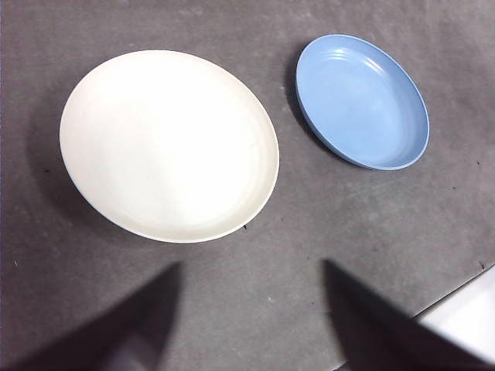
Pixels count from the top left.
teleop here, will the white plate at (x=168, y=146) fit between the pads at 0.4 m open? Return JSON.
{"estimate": true}
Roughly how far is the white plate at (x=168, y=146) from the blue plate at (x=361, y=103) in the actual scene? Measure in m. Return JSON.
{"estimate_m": 0.273}
